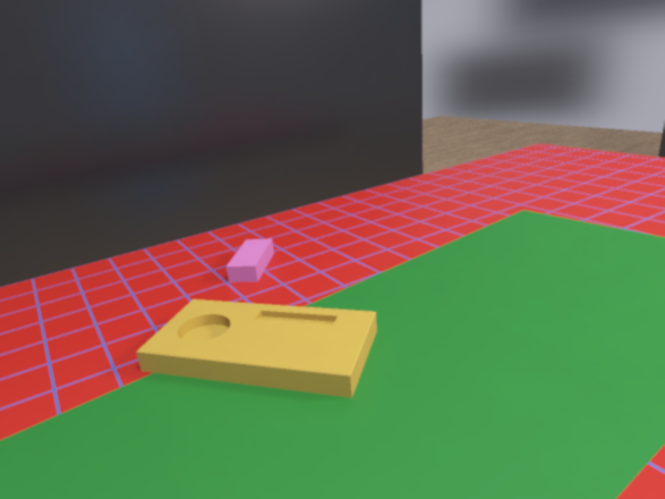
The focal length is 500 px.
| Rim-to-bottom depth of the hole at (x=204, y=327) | 0.8 centimetres |
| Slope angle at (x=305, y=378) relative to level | 90 deg |
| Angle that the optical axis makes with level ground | 22 deg |
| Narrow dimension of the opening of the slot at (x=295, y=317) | 1.1 centimetres |
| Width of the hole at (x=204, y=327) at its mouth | 3.3 centimetres |
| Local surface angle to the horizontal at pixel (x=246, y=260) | 1 deg |
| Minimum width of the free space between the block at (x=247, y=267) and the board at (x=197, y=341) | 5.7 centimetres |
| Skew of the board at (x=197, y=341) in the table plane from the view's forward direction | 73 deg |
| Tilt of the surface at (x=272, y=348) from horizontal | 0 deg |
